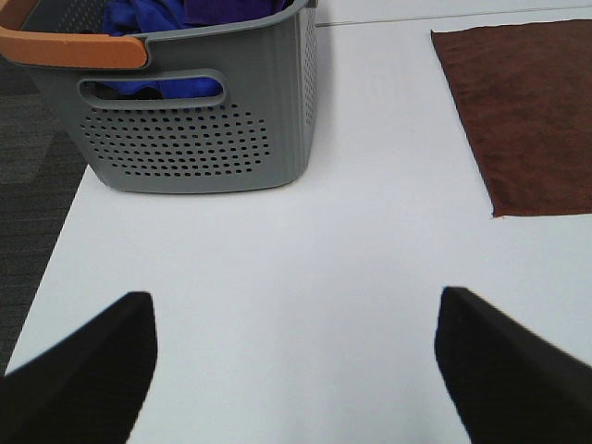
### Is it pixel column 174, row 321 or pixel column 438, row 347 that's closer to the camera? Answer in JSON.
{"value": "pixel column 438, row 347"}

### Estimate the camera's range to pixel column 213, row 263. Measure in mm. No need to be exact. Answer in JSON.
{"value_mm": 431}

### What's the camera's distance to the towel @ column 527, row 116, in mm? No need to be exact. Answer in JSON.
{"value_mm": 521}

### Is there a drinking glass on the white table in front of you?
No, there isn't.

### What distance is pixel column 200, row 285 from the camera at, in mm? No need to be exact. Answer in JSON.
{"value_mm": 417}

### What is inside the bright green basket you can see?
The basket is grey, not green; it holds blue cloth.

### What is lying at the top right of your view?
It is a flat piece of brown cloth.

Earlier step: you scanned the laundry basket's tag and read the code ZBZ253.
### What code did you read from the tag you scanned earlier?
The code I read from the tag was ZBZ253.

